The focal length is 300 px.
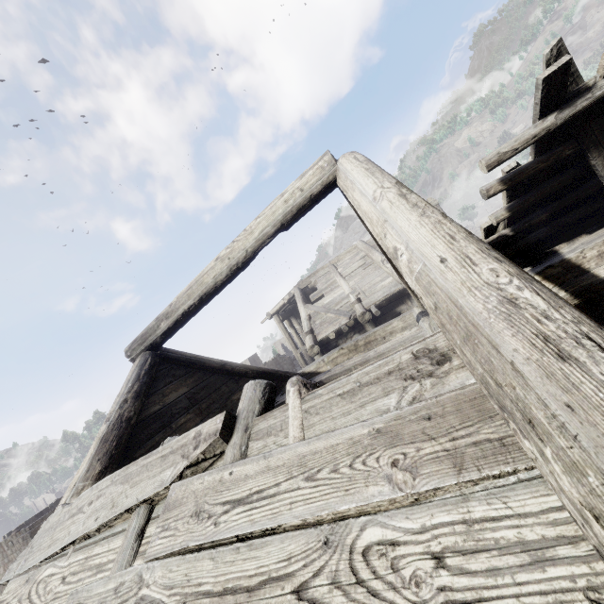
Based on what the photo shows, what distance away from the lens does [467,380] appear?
1.55 m

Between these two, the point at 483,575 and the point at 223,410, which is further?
the point at 223,410

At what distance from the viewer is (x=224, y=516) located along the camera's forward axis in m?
1.65

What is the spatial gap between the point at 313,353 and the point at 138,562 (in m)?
10.8

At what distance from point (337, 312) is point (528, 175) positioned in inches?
363

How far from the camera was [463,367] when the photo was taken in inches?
63.7

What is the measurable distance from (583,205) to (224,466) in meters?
8.08

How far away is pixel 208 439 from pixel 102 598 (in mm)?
926

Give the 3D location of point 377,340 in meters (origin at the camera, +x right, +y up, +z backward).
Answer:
(2.18, -1.11, -8.79)

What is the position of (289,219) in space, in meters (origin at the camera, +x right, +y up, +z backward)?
(-0.18, 1.16, -4.24)

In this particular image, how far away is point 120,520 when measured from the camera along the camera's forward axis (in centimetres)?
236

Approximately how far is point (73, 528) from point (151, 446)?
2075mm

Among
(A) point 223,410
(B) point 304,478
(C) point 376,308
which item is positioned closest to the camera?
(B) point 304,478

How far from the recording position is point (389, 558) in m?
1.13

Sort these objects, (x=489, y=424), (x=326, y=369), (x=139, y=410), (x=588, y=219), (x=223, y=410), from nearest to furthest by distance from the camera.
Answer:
(x=489, y=424) → (x=139, y=410) → (x=223, y=410) → (x=588, y=219) → (x=326, y=369)

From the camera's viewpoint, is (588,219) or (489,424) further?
(588,219)

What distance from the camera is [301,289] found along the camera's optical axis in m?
18.2

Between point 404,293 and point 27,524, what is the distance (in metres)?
43.2

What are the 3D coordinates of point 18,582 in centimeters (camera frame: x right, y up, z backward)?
(-250, -248, -267)

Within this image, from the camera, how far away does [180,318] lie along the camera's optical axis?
17.1ft

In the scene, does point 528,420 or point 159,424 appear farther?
point 159,424

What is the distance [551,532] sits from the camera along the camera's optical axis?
98 cm

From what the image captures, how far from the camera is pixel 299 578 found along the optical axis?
122 cm
